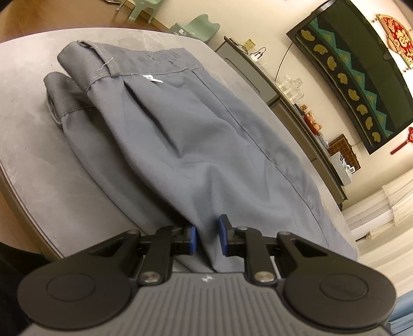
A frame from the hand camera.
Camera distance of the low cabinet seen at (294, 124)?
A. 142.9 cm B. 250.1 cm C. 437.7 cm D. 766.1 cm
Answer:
A
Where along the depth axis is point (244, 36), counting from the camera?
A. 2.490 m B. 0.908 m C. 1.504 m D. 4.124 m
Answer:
C
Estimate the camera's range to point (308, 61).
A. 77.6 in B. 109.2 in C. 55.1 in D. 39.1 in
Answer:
C
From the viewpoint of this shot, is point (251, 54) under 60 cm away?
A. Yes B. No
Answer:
B
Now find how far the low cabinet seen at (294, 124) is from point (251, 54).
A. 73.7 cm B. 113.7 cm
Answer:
A
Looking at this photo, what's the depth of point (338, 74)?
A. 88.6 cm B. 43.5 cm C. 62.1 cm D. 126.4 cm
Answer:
D
